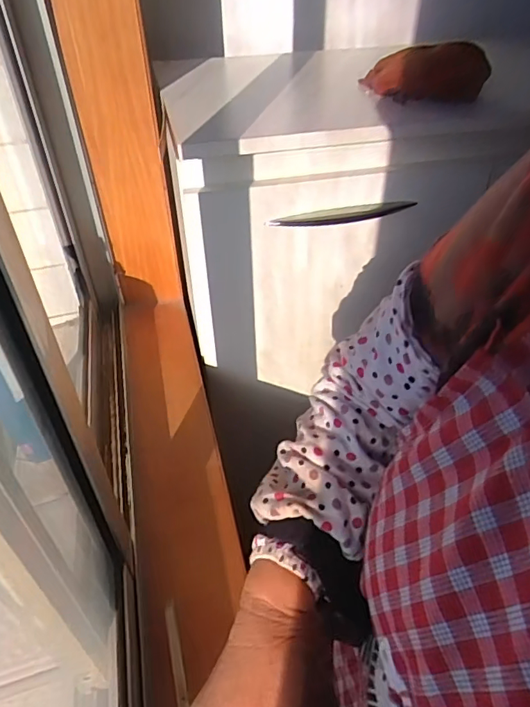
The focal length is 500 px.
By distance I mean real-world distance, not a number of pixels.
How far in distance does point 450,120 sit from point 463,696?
0.627 meters

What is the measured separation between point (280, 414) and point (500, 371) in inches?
26.46

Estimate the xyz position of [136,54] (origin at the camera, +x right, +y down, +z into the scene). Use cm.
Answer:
(-17.5, -40.9, 68.7)

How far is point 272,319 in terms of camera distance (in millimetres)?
807

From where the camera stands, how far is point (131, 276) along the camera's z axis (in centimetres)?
90.0

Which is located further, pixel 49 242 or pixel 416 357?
pixel 49 242

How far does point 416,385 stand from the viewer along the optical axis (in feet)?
1.110

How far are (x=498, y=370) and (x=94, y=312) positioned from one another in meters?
0.753

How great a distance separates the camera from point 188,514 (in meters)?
0.631

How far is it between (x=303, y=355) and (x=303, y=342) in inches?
1.04

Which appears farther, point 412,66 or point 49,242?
point 49,242

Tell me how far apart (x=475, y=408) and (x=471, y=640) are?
0.336 ft

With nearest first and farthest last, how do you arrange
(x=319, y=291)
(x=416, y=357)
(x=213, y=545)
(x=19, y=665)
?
(x=416, y=357) < (x=19, y=665) < (x=213, y=545) < (x=319, y=291)

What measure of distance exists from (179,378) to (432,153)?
0.498m

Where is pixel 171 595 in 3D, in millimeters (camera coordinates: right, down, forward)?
(-108, 280, 580)

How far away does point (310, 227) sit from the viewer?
69.6 cm

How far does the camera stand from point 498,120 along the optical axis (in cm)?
64.7

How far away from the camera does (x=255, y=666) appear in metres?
0.307

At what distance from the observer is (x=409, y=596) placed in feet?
0.834

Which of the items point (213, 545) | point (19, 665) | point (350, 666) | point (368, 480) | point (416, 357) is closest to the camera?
point (416, 357)

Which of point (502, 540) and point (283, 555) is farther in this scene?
point (283, 555)

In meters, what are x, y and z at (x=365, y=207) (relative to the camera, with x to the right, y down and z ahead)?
(0.139, -0.203, 0.697)

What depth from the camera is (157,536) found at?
60.9 centimetres
